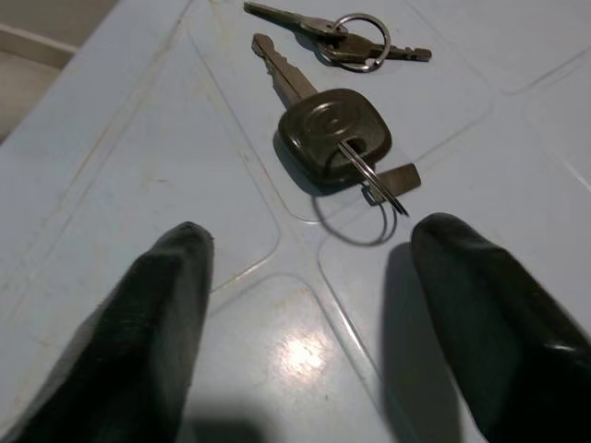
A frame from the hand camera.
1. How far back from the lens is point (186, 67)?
5.3 inches.
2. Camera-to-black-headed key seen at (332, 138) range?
4.5 inches.
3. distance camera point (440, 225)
3.7 inches.
